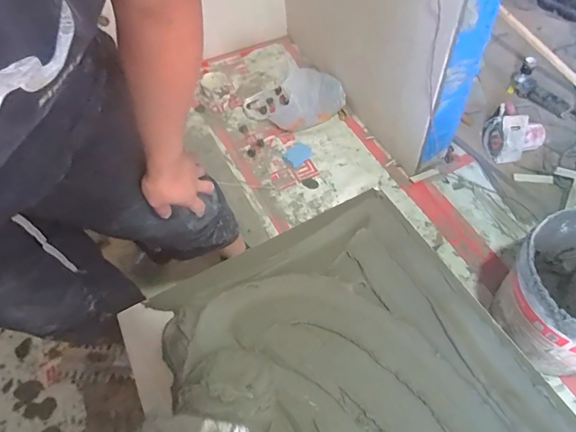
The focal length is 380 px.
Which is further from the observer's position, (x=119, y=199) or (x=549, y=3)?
(x=549, y=3)

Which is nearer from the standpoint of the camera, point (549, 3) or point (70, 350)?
point (70, 350)

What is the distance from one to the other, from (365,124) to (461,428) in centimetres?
117.5

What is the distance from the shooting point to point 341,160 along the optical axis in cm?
142.4

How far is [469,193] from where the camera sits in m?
1.296

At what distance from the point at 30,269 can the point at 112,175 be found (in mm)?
168

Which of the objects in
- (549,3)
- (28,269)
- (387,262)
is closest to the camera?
(28,269)

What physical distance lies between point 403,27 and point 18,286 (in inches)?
46.01

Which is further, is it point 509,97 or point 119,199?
point 509,97

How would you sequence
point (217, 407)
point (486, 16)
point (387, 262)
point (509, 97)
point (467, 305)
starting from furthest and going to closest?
point (509, 97)
point (486, 16)
point (387, 262)
point (467, 305)
point (217, 407)

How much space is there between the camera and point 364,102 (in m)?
1.489

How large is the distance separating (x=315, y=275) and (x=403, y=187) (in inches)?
29.47

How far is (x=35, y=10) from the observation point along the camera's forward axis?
0.760 feet

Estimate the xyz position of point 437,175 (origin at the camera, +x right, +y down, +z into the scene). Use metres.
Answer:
(0.546, -0.149, 1.342)

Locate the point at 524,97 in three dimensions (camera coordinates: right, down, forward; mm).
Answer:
(972, -489, 1478)

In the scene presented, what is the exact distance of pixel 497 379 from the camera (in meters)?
0.599

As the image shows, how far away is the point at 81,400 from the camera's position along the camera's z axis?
1.081 meters

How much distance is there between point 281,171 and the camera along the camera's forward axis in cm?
144.1

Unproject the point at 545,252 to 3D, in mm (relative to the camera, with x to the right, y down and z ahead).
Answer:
(721, 101, 1003)

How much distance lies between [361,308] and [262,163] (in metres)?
0.893

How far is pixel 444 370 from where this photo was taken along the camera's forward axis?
624mm

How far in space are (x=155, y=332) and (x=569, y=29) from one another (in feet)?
7.207

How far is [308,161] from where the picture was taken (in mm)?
1449
